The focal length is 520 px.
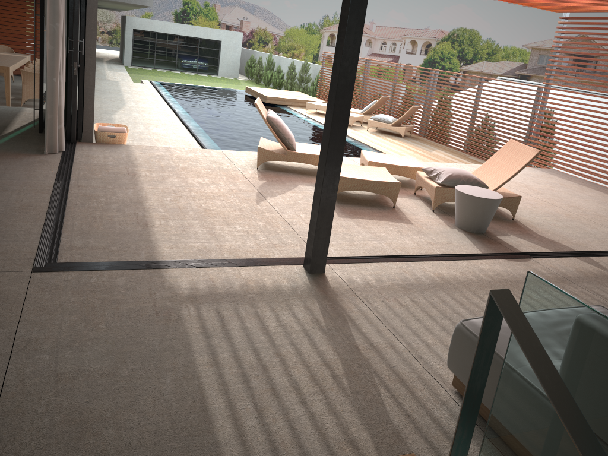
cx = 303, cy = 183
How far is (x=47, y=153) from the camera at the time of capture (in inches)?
233

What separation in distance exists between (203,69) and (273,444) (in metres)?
31.6

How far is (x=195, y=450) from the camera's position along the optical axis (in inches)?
80.2

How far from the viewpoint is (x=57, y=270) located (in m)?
3.28

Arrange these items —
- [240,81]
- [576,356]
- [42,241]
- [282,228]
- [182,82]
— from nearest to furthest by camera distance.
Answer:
[576,356] → [42,241] → [282,228] → [182,82] → [240,81]

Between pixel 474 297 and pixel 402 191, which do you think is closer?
pixel 474 297

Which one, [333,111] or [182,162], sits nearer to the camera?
[333,111]

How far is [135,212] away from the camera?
452 cm

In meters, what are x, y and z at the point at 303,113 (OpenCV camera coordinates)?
(-0.01, -2.00, 14.96)

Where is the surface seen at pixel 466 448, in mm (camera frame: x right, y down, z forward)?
(503, 819, 1625)

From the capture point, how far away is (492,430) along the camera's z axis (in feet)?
5.80

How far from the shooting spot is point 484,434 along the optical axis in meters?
1.80

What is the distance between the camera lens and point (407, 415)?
2404mm

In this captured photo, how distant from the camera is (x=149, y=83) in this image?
17.1 metres

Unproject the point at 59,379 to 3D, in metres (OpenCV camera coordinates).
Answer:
(-1.08, 0.86, 2.32)

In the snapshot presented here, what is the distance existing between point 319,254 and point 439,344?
3.48 feet

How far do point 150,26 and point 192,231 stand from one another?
2868 cm

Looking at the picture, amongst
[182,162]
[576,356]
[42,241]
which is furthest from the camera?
[182,162]

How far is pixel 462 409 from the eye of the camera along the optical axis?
157 cm

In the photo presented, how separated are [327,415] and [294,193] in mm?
3589

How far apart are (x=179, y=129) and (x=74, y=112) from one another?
12.1 feet

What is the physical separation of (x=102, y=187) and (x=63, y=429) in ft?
10.9
